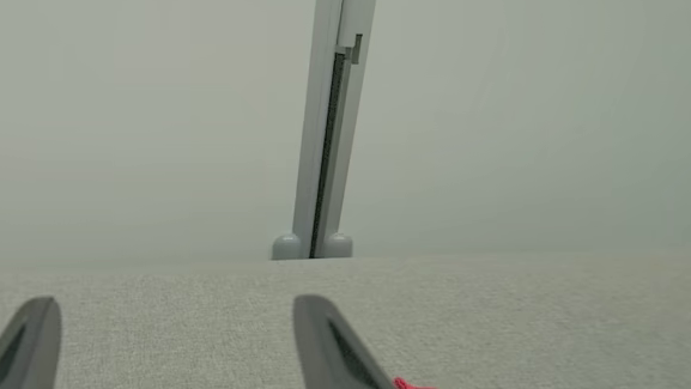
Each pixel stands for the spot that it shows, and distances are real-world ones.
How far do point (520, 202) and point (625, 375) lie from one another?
1.835 feet

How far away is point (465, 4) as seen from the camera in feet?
2.611

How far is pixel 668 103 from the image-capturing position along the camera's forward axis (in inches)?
36.86

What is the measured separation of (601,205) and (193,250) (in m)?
0.602

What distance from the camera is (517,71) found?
85.1cm

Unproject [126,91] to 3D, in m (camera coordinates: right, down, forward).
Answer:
(-0.264, -0.130, 0.701)

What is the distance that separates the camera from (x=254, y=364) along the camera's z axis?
341mm

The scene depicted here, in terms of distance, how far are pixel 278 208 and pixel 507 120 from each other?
324 mm

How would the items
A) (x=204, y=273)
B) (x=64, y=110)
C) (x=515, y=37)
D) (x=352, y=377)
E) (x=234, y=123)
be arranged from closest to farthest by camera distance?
(x=352, y=377) → (x=204, y=273) → (x=64, y=110) → (x=234, y=123) → (x=515, y=37)

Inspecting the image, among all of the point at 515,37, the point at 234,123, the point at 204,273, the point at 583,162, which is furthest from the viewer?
the point at 583,162

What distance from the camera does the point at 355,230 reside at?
2.864 ft

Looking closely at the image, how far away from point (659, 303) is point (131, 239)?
588 mm

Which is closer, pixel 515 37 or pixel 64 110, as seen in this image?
pixel 64 110

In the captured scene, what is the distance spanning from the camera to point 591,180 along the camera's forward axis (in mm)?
950

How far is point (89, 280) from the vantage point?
424 mm

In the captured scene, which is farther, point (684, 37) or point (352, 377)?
point (684, 37)

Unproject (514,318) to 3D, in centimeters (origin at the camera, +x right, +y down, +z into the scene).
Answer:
(11.5, 8.7, 43.5)

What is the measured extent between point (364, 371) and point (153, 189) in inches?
28.07

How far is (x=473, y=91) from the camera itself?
84.3 centimetres

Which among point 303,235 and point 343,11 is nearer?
point 343,11

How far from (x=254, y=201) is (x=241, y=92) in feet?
0.491

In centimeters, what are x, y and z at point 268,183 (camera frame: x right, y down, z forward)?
(-10.1, -1.5, 80.5)

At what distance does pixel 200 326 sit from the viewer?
37.5cm
